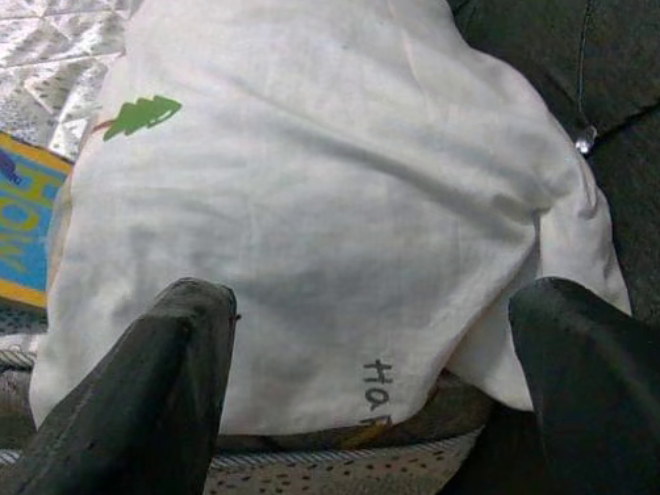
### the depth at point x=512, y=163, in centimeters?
28.4 cm

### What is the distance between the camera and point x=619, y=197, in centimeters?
31.1 cm

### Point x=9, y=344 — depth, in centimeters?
32.5 cm

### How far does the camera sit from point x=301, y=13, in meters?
0.361 m

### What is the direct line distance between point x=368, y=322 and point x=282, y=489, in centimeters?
18.9 cm

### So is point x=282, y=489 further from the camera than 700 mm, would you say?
no

